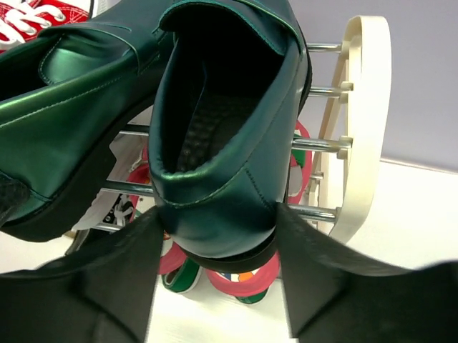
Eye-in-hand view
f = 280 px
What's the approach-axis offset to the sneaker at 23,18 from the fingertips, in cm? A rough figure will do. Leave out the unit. 20
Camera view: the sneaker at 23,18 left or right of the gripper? left
